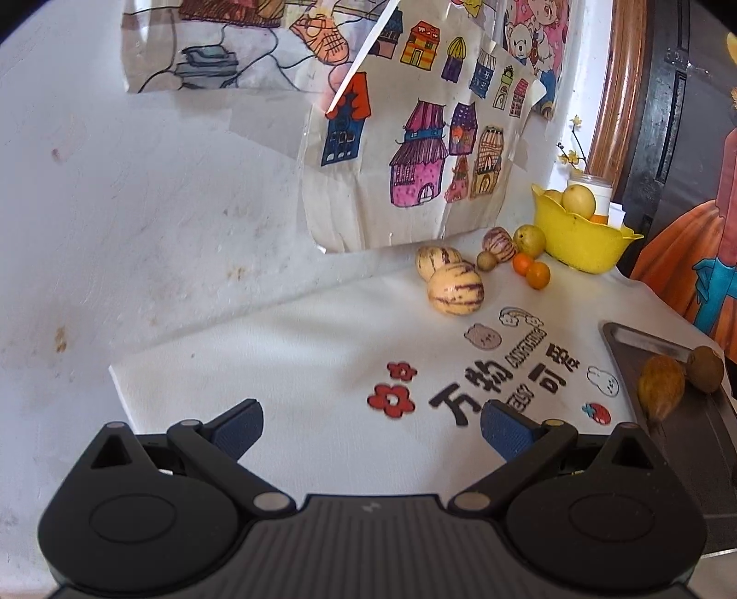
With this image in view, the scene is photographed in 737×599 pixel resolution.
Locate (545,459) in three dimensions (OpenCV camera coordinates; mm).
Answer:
(43, 35, 72)

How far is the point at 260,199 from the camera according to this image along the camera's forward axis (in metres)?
0.23

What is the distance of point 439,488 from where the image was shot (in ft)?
0.56

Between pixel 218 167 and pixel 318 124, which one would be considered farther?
pixel 318 124

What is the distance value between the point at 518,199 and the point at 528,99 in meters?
0.18

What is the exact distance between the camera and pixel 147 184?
16.4 cm

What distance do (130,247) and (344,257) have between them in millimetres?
193

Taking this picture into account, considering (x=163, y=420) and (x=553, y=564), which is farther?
(x=163, y=420)

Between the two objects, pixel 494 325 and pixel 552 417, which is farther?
pixel 494 325

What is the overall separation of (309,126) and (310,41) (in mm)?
67

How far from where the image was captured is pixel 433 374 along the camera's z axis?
248 millimetres

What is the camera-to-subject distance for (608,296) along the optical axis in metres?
0.44

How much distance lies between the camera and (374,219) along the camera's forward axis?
303mm

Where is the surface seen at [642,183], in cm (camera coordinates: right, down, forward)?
(68.2, -33.8, 60.2)

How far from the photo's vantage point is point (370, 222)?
29.9 cm

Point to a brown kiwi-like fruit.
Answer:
[705, 368]

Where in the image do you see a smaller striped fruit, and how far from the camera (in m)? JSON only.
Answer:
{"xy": [499, 243], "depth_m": 0.433}

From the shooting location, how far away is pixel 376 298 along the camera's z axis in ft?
1.05

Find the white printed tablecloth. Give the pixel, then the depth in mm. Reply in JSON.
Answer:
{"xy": [295, 350], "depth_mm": 241}

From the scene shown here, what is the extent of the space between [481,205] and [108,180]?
431 mm
